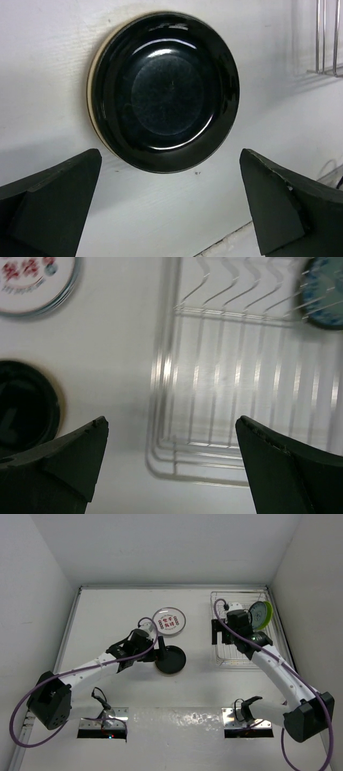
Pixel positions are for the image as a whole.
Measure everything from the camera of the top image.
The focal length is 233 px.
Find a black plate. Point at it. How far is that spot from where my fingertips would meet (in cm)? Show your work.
Where the fingertips would meet: at (168, 153), depth ≈ 14.9 cm
Black plate: at (165, 92), depth ≈ 22.4 cm
Forward = object depth - fingertip depth = 22.4 - 14.9 = 7.5 cm
Right of the fingertips ≈ -0.6 cm
Down from the fingertips ≈ -5.1 cm
Distance = √(forward² + right² + down²) = √(7.5² + (-0.6)² + (-5.1)²) = 9.1 cm
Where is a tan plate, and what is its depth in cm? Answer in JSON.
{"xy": [89, 96], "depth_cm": 18.6}
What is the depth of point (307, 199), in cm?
7.2
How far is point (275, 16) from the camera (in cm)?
28.8
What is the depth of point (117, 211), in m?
0.237
